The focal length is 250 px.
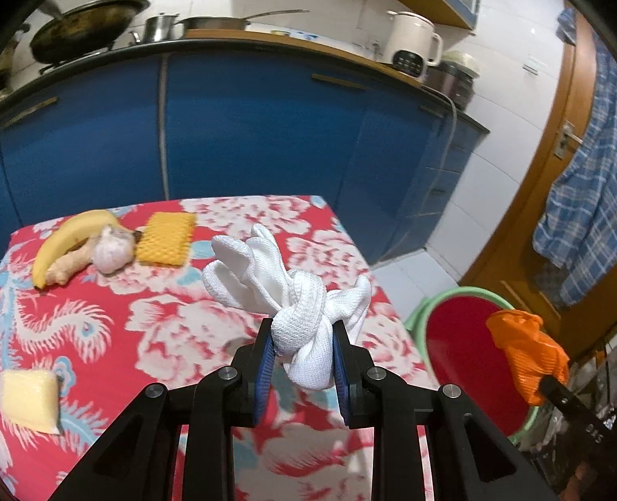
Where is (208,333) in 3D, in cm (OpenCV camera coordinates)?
(-8.3, 6.8, 18.5)

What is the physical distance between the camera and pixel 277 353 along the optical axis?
0.105 metres

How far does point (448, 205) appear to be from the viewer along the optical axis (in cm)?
114.7

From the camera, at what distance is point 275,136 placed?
49.4 centimetres

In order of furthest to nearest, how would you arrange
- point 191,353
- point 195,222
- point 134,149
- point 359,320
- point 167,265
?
point 134,149
point 195,222
point 167,265
point 191,353
point 359,320

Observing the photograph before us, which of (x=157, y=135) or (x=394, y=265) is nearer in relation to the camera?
(x=157, y=135)

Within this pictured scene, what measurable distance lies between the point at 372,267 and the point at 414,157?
0.540 m

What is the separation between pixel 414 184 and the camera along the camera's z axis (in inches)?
34.19

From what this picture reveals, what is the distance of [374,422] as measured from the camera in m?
0.063

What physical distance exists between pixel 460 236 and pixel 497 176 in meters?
0.388

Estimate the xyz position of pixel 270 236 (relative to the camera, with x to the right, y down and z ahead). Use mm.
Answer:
(-18, -7, 119)

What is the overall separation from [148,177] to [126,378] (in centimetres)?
40.5

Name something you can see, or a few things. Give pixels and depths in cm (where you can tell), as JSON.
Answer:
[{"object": "garlic bulb", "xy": [110, 249], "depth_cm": 18.9}, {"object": "orange sponge", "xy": [164, 239], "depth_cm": 23.2}, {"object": "knotted white cloth", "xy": [299, 309], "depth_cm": 10.1}, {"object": "pale yellow sponge", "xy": [28, 395]}, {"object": "banana", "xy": [66, 237]}, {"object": "orange glove", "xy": [527, 353]}]

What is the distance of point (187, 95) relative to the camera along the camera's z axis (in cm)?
34.2

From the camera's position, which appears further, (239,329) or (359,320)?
(239,329)

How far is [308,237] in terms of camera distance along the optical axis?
12.22 inches

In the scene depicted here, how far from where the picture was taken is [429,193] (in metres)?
0.974

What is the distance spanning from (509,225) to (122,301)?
1293 millimetres
